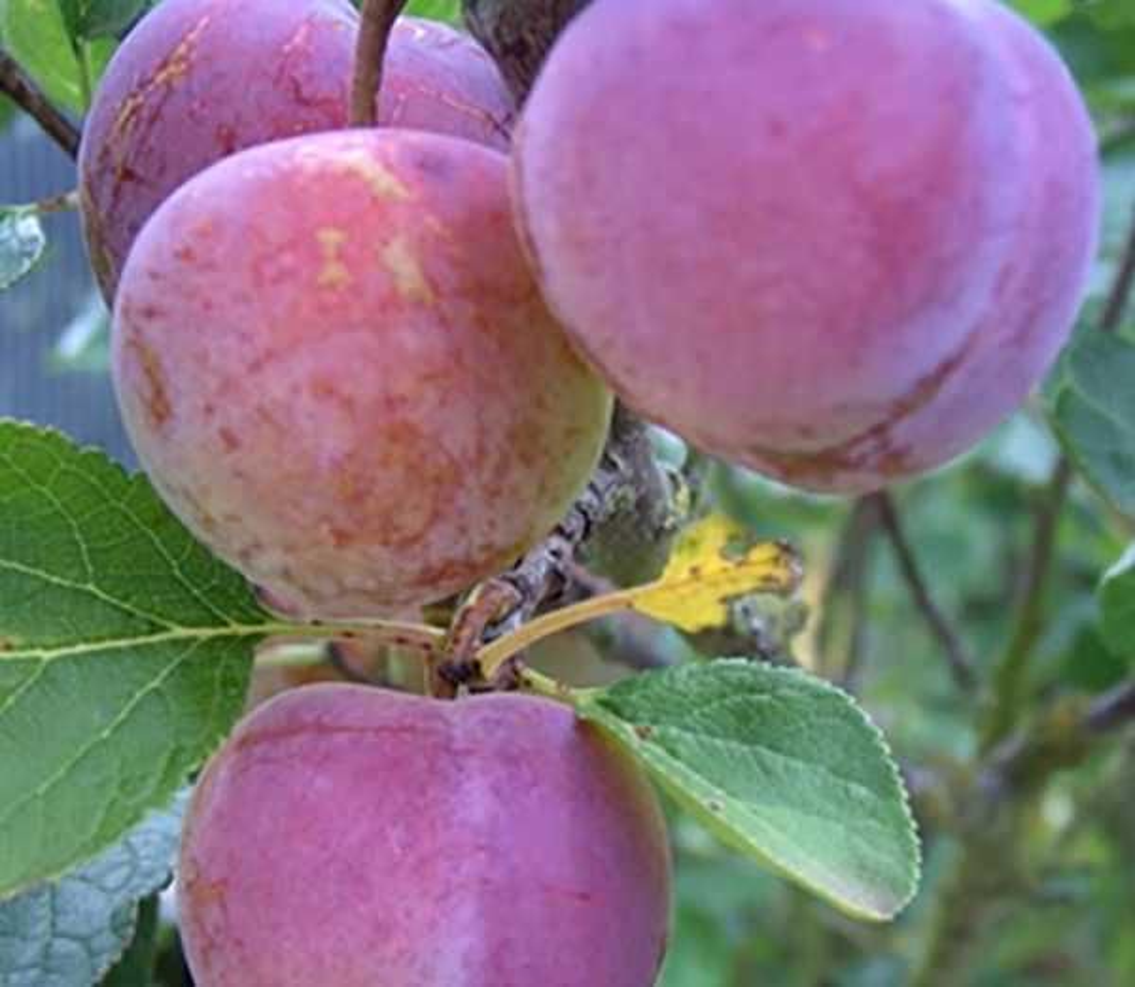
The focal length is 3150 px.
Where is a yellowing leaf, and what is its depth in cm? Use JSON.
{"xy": [678, 590], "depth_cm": 33.2}
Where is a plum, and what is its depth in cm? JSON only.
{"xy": [350, 371], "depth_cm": 25.6}
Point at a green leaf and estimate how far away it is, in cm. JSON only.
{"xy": [774, 774], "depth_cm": 29.5}
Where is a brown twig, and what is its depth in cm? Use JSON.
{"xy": [557, 553], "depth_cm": 30.6}
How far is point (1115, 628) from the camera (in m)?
0.381
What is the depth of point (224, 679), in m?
0.301
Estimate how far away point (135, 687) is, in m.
0.295
